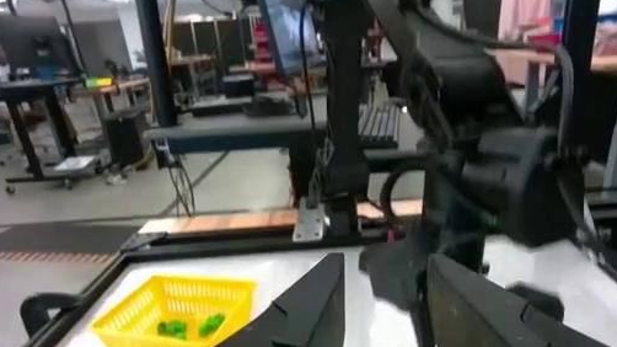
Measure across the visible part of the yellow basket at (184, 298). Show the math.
Real size ≈ 16.1 cm
Edge pixels: (105, 314), (250, 314)
Apparent size = 250 − 105 = 145 px
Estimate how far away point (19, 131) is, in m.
3.66
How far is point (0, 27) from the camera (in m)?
3.28
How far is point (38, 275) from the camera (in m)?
2.35
